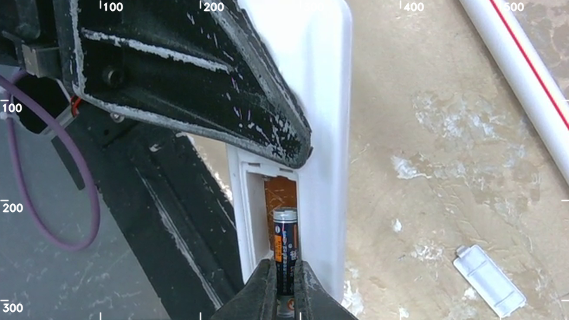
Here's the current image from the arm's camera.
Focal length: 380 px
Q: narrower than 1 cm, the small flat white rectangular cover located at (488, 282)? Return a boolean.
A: false
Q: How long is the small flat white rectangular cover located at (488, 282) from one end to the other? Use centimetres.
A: 6.1 cm
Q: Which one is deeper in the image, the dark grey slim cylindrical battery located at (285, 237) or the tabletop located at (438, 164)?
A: the tabletop
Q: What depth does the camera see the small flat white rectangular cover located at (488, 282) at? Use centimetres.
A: 29.0 cm
